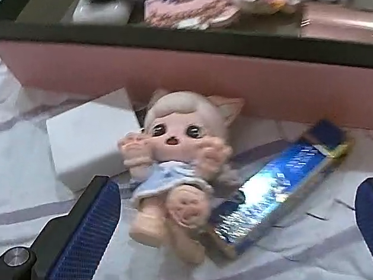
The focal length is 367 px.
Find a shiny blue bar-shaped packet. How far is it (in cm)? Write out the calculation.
Location: (278, 191)
Edges: (257, 171), (291, 209)
Span in the image = sqrt((291 - 257)^2 + (209 - 171)^2) = 51 px
Actual span: about 2.3 cm
Distance = focal length * actual span / span in the image = 367 * 2.3 / 51 = 16.6 cm
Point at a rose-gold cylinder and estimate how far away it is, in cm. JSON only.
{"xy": [355, 25], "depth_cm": 16.2}
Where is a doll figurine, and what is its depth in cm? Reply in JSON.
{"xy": [177, 161], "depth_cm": 15.1}
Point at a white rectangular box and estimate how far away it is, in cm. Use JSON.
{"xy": [91, 140], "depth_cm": 17.2}
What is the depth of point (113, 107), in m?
0.18
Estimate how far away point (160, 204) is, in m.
0.14
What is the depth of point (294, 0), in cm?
21.8
